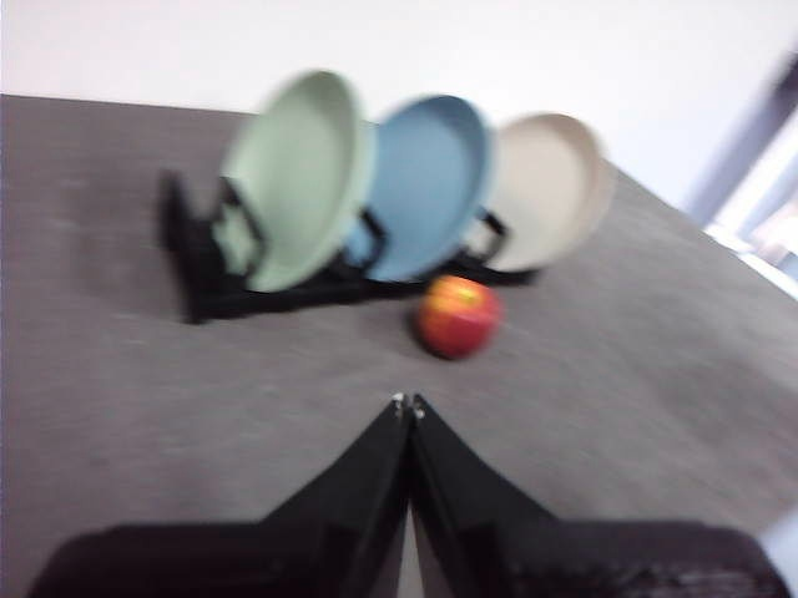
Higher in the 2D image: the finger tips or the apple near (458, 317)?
The apple near (458, 317) is higher in the 2D image.

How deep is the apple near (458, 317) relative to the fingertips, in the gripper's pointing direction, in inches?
13.6 in from the fingertips.

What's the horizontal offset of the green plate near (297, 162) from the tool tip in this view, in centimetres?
10.5 cm to the left, more or less.

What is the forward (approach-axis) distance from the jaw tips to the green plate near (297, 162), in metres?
That'd be 0.432 m.

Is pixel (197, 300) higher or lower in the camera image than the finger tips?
Pixel (197, 300) is higher in the camera image.

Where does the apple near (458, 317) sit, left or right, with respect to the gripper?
Right for the apple near (458, 317).

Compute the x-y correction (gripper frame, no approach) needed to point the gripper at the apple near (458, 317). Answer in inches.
Shift 1.7 in to the right and 4.6 in down.

